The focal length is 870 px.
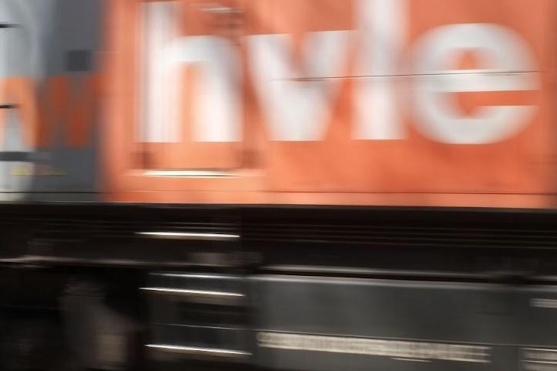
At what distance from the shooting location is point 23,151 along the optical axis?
193 inches

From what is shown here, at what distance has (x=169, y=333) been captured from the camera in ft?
14.8

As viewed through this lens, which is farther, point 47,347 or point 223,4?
point 47,347

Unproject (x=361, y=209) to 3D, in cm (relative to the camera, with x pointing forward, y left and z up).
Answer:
(399, -39, -11)

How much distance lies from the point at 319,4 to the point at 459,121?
2.92ft

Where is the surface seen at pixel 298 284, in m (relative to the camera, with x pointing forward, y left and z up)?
(4.21, -0.10, -0.48)

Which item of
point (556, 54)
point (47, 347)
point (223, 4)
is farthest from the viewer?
point (47, 347)

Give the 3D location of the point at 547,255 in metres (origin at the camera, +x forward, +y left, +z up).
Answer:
(3.81, -1.20, -0.31)

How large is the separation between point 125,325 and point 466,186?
83.3 inches

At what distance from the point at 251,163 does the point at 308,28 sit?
70cm

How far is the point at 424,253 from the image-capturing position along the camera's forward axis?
4013 millimetres

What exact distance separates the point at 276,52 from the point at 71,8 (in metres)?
1.33

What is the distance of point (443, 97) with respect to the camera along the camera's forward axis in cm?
384

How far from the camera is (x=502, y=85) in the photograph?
3.75 meters

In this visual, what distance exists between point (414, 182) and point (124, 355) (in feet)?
6.49

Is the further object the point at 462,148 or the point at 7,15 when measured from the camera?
the point at 7,15

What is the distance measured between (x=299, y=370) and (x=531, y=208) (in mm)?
1381

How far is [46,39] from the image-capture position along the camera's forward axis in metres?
4.91

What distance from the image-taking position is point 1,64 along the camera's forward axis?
16.5 ft

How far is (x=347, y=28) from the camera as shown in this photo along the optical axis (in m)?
4.06

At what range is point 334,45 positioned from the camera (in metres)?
4.07

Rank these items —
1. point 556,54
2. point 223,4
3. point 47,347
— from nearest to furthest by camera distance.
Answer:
1. point 556,54
2. point 223,4
3. point 47,347
